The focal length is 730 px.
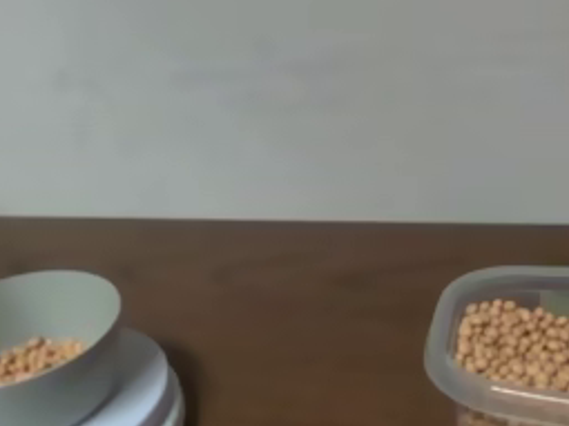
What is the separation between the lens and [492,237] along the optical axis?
0.605 metres

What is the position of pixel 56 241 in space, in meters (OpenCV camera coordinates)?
(-0.224, 0.029, 0.698)

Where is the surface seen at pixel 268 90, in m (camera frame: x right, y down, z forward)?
(-0.015, -0.108, 0.638)

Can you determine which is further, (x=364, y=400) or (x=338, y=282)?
(x=338, y=282)

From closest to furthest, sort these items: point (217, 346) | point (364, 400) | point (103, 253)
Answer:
point (364, 400) < point (217, 346) < point (103, 253)

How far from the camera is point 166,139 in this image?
2.247ft

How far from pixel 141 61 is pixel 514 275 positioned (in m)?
0.404

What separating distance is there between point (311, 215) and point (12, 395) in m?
0.383

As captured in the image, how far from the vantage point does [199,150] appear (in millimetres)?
679

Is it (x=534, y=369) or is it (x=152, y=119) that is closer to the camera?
(x=534, y=369)

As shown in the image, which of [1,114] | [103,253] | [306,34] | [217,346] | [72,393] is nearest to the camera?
[72,393]

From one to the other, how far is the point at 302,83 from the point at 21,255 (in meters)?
0.312

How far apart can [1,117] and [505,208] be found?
1.632 feet

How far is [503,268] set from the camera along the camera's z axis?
40.5 centimetres

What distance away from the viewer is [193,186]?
697mm

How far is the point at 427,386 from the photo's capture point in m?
0.438

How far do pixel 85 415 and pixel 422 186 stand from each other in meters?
0.367

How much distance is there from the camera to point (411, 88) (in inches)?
23.79

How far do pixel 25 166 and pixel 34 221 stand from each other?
0.198 feet

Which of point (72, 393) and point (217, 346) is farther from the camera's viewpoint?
point (217, 346)

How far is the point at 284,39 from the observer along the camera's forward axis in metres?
0.616

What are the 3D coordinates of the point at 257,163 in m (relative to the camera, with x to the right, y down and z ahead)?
(-0.026, -0.045, 0.669)

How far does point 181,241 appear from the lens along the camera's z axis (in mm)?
666
